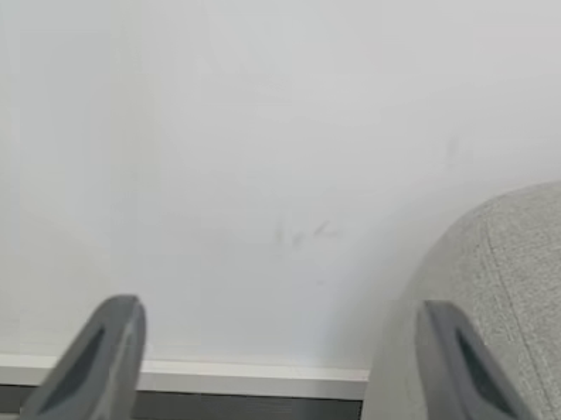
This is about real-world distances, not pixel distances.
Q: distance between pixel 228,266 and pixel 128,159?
11.5 cm
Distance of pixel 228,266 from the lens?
55.1 cm
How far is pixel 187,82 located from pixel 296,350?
24.8 cm
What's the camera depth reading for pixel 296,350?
59.2 cm
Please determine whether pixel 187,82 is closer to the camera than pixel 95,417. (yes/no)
no
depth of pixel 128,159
50.6 cm
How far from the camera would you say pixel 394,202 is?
51.6 cm
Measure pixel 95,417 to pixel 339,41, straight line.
40.4 cm
